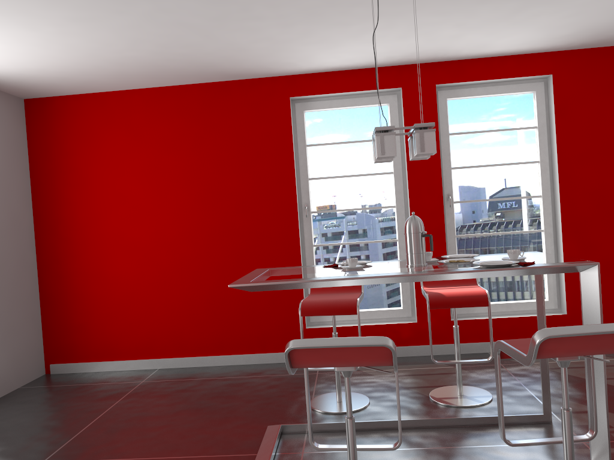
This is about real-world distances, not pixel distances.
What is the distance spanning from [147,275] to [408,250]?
296 centimetres

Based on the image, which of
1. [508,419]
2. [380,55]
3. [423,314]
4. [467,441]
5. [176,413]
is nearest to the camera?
[467,441]

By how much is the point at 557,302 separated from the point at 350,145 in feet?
7.72

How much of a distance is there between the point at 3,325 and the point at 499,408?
13.3 feet

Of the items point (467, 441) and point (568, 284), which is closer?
point (467, 441)

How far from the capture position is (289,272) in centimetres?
295

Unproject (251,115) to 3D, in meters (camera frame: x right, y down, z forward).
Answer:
(-0.50, -1.04, 4.83)

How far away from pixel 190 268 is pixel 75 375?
1461 millimetres

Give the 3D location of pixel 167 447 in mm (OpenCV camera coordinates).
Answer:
(-821, 1284, 3133)

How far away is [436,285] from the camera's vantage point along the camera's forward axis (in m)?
3.80

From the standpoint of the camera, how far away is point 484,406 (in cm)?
344

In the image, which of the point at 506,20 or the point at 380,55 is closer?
the point at 506,20

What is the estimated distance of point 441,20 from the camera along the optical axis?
12.1ft

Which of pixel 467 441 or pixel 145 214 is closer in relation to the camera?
pixel 467 441

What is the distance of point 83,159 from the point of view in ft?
16.3

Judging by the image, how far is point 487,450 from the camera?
2.82 m

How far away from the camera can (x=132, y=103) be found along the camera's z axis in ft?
16.1

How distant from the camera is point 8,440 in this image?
11.2 ft

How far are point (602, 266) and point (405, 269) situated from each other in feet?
9.44

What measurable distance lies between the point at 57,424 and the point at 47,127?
2752 millimetres

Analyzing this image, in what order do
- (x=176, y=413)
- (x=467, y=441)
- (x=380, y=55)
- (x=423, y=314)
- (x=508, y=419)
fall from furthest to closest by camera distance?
(x=423, y=314)
(x=380, y=55)
(x=176, y=413)
(x=508, y=419)
(x=467, y=441)

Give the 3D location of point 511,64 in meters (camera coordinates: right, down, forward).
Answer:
(1.79, -1.45, 4.65)

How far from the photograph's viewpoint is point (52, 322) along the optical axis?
16.5ft
